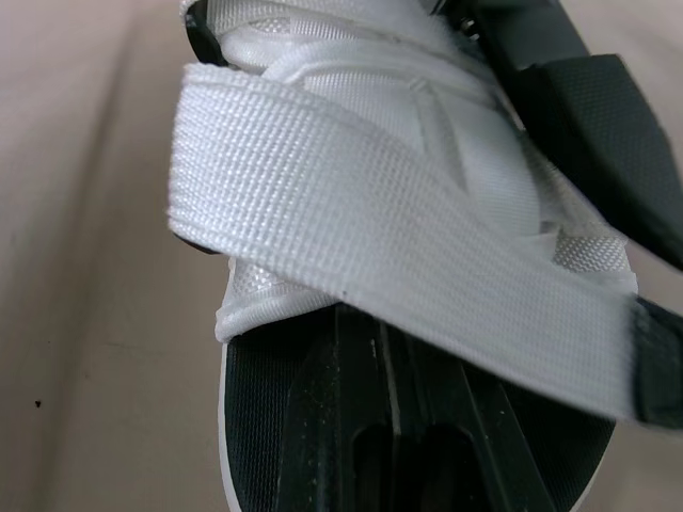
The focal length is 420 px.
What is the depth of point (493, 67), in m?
0.082
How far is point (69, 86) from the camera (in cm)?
16.4
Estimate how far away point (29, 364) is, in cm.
10.8
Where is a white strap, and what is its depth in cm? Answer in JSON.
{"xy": [318, 197], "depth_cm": 5.7}
